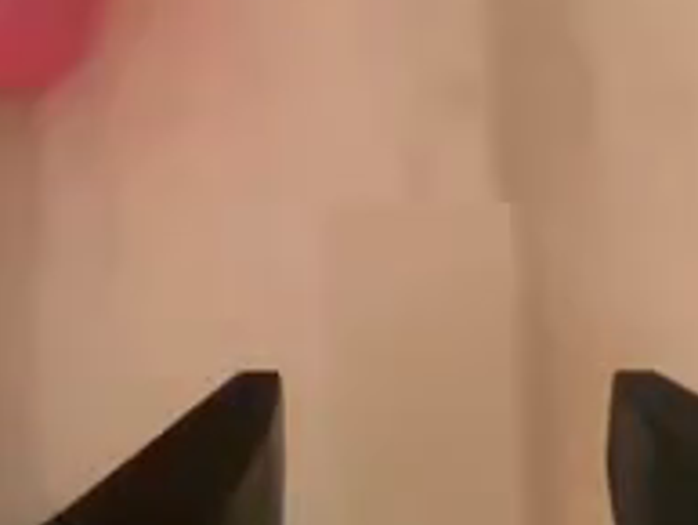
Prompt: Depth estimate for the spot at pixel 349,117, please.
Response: 279 millimeters

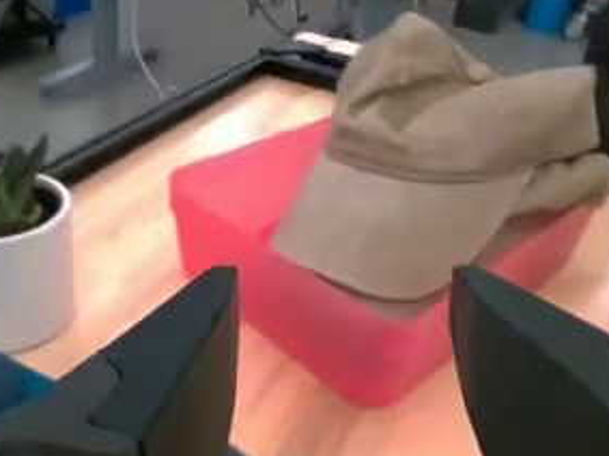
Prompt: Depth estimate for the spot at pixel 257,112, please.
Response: 698 millimeters

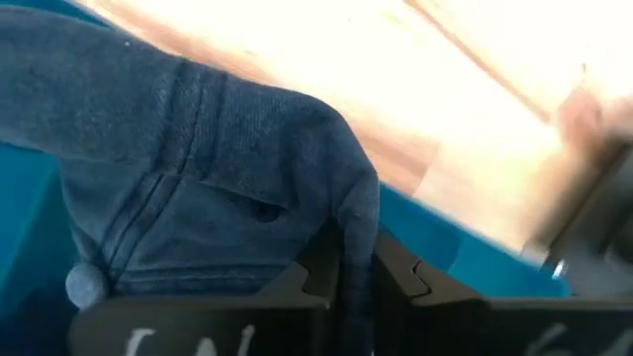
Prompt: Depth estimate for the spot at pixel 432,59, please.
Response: 172 millimeters

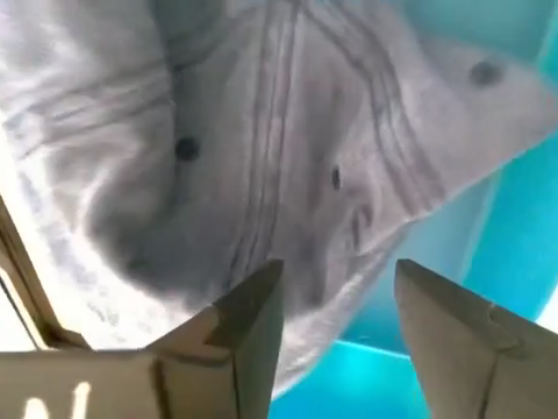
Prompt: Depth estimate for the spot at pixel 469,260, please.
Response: 179 millimeters

